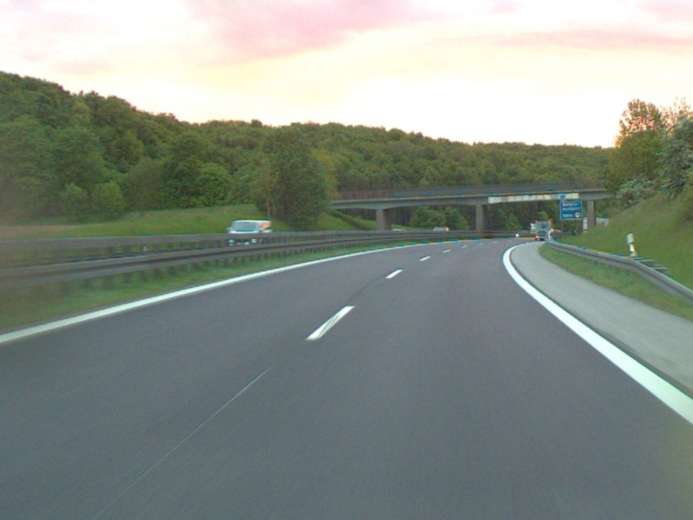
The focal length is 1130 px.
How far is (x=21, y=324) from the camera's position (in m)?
16.7

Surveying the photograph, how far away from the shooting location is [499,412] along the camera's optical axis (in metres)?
9.51

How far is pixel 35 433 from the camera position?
844 cm

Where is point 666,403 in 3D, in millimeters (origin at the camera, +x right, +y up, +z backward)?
(2859, -1229, -9892)

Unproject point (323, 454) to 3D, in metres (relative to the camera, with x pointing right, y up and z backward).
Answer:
(-0.15, -1.25, -7.69)

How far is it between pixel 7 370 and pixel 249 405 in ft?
12.3

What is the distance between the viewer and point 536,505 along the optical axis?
6.22 metres

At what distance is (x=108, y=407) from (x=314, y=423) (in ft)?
6.49

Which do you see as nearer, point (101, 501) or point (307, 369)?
point (101, 501)

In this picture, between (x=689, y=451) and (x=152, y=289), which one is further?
(x=152, y=289)

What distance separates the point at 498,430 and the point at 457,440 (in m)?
0.59

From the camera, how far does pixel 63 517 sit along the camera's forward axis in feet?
19.9

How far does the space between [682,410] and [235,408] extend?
379 centimetres

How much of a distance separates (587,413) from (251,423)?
2.78 metres

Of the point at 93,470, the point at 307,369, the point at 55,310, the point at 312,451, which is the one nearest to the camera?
the point at 93,470

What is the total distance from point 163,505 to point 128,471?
3.03 feet

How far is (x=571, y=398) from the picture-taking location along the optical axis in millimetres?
10028

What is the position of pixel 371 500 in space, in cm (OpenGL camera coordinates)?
(15, -129, -641)

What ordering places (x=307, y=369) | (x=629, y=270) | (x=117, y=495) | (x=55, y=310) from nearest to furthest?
(x=117, y=495) → (x=307, y=369) → (x=55, y=310) → (x=629, y=270)

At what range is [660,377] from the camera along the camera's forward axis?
11.5 m

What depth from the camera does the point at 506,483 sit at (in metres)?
6.87

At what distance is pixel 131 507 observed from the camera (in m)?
6.36
